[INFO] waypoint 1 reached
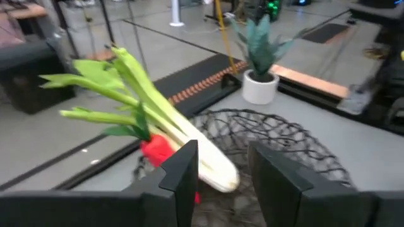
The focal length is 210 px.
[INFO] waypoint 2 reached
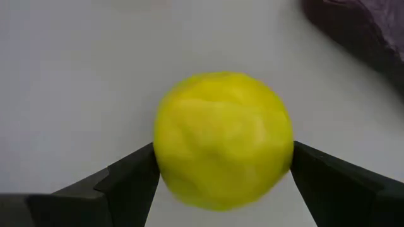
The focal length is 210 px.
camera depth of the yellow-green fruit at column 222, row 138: 0.08 meters
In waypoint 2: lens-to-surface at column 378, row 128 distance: 0.18 meters
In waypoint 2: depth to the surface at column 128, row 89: 0.15 meters
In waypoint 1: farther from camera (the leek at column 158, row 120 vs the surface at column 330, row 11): the surface at column 330, row 11
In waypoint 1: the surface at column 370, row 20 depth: 1.05 meters
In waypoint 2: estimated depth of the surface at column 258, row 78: 0.16 meters
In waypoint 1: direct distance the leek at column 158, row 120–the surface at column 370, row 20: 1.29 meters
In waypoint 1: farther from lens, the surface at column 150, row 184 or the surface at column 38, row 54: the surface at column 38, row 54
